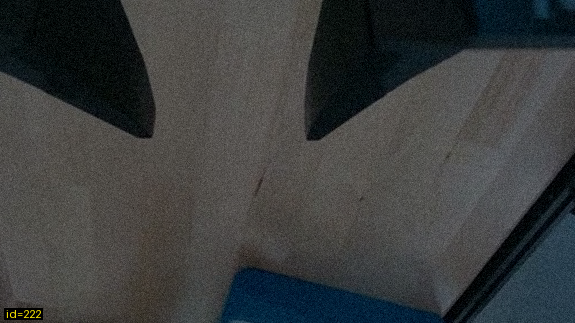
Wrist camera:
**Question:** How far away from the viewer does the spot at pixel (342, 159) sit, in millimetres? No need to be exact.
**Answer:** Approximately 302 millimetres.

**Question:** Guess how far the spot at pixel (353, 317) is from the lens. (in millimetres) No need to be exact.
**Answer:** I'd estimate 356 millimetres.

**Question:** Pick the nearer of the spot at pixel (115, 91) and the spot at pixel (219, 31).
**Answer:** Closer: the spot at pixel (115, 91)

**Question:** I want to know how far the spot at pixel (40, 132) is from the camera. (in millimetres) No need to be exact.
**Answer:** Approximately 291 millimetres.

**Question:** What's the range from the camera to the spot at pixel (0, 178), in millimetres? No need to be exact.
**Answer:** It's roughly 315 millimetres from the lens.

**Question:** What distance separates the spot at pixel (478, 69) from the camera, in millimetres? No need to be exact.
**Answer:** 264 millimetres from the camera.

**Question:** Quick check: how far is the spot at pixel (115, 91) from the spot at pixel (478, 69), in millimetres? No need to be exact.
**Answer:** About 253 millimetres, straight-line.

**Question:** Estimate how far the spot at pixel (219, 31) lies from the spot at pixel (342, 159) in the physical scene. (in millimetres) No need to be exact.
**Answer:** Looks like 135 millimetres.

